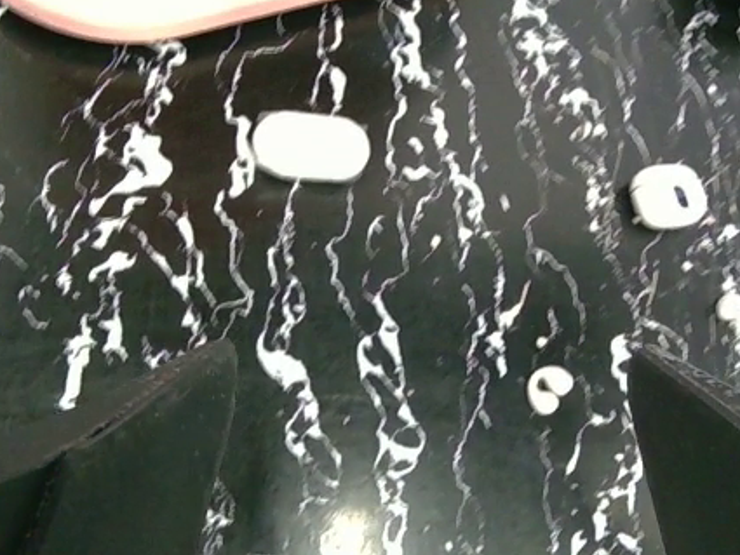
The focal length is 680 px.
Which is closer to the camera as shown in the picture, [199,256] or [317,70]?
[199,256]

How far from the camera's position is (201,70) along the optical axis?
42.2cm

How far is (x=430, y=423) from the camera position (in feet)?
1.244

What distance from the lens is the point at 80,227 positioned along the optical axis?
372 millimetres

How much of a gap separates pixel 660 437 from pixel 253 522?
0.854ft

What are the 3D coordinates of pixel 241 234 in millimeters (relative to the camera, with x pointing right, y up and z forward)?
(-72, 25, 391)

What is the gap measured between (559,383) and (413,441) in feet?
0.318

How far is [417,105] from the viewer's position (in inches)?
17.79

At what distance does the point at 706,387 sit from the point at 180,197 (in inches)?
13.04

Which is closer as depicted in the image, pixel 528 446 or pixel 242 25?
pixel 528 446

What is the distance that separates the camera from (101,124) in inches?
15.52

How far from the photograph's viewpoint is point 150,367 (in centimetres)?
35.6

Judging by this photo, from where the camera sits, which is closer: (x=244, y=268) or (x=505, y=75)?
(x=244, y=268)

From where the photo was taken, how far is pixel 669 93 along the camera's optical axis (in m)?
0.517

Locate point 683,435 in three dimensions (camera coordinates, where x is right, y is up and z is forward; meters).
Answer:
(0.054, -0.027, 0.112)

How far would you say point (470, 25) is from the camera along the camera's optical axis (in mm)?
489

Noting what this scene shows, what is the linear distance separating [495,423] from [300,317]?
0.127 metres

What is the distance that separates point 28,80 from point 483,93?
280 millimetres

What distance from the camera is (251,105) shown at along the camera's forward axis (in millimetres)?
421

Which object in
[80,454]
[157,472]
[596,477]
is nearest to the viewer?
[80,454]

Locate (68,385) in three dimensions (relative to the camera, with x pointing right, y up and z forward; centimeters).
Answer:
(-14.5, -5.2, 34.4)

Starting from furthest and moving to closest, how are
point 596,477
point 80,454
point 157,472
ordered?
point 596,477
point 157,472
point 80,454

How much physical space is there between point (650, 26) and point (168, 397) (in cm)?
54.8
